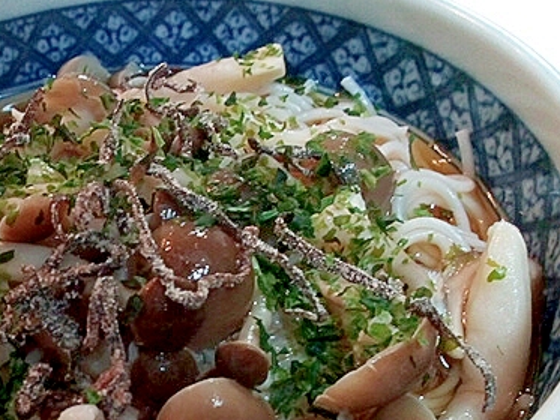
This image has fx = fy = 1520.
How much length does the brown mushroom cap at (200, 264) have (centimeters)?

2.0 cm.

